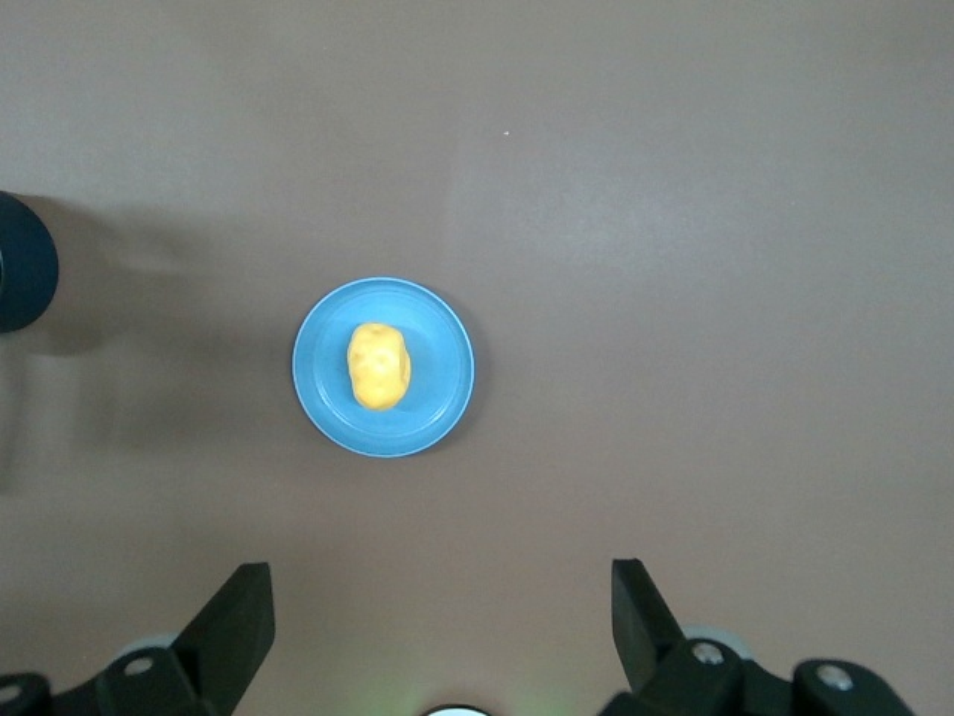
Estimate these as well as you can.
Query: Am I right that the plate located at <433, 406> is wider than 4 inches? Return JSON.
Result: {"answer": true}
